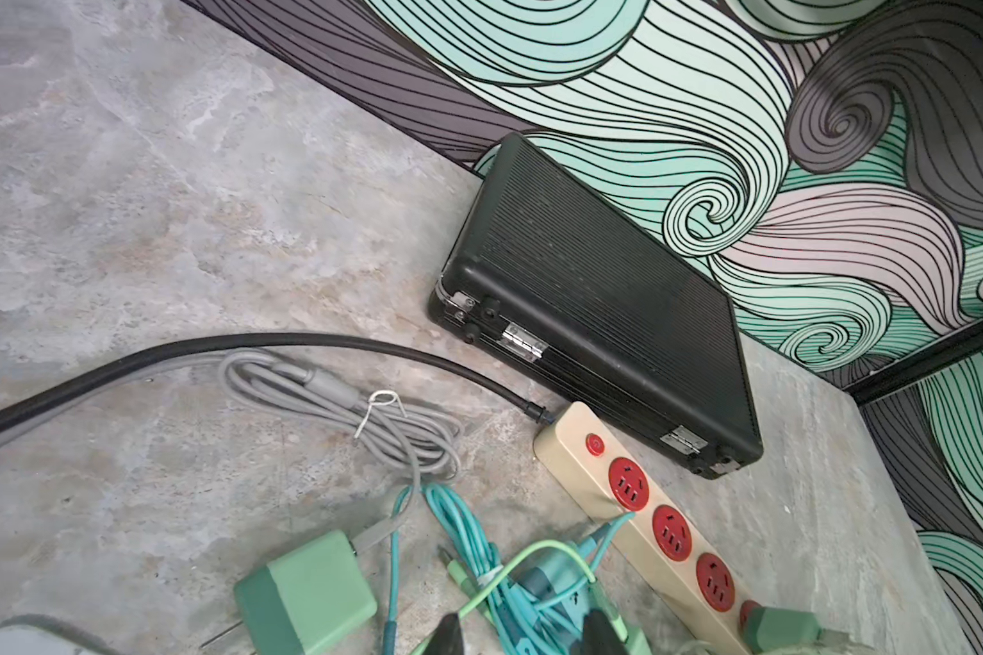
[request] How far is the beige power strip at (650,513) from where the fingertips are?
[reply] 234 mm
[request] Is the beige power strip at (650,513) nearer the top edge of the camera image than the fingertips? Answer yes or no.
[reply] yes
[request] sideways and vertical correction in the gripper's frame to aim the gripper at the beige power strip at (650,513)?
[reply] right by 90 mm, then down by 131 mm
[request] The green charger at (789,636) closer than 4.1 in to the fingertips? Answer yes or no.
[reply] no
